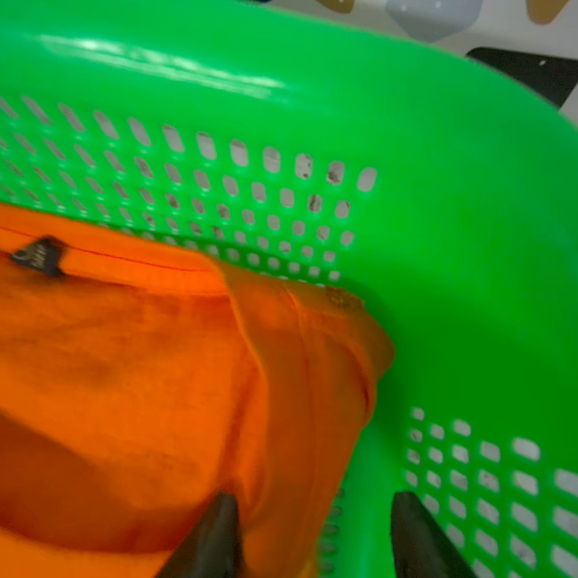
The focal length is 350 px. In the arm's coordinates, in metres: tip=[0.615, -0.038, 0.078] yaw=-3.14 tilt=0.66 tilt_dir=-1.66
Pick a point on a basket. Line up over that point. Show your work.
Basket: at (170, 59)
Where the gripper would land: (318, 509)
Error right in the picture: about -0.033 m
Error up in the picture: about 0.089 m
Picture right, in the arm's axes = (cos(yaw), sin(yaw)) = (cos(-3.14), sin(-3.14)) = (-1.000, -0.002)
Picture up, in the arm's axes = (-sin(yaw), cos(yaw)) = (0.002, -1.000)
Move = error right * picture right + error up * picture up = -0.033 * (-1.000, -0.002) + 0.089 * (0.002, -1.000) = (0.033, -0.089) m
Goal = tip + move = (0.615, -0.038) + (0.033, -0.089) = (0.648, -0.127) m
Distance to move = sqrt(0.033^2 + (-0.089)^2) = 0.095 m
Lined up before moving (within 0.02 m)? 0.095 >= 0.02, so no
